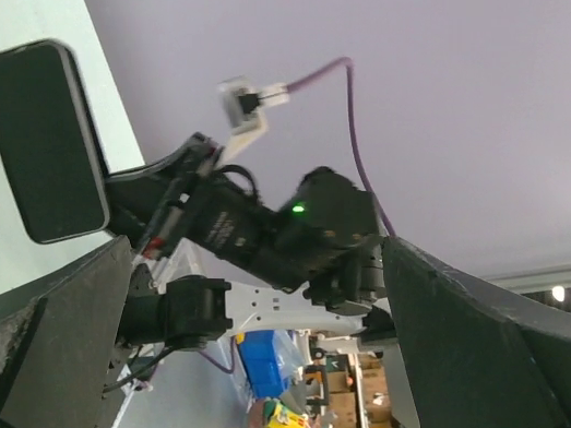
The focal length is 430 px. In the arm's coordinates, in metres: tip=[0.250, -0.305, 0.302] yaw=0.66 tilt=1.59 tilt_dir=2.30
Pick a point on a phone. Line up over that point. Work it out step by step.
Phone: pixel (32, 87)
Going straight down, the gripper lands: left of the picture
Offset right in the picture ≈ -0.001 m
Offset up in the picture ≈ 0.180 m
Picture right, in the arm's axes = (cos(yaw), sin(yaw)) = (cos(0.66), sin(0.66)) = (0.790, 0.613)
Picture up, in the arm's axes = (-sin(yaw), cos(yaw)) = (-0.613, 0.790)
Move = offset right × picture right + offset up × picture up = -0.001 × (0.790, 0.613) + 0.180 × (-0.613, 0.790) = (-0.111, 0.142) m
New position = tip + move = (0.250, -0.305) + (-0.111, 0.142) = (0.139, -0.163) m
Length of the move = √((-0.111)² + 0.142²) = 0.180 m
Lined up before the move (within 0.02 m)? 0.180 ≥ 0.02, so no
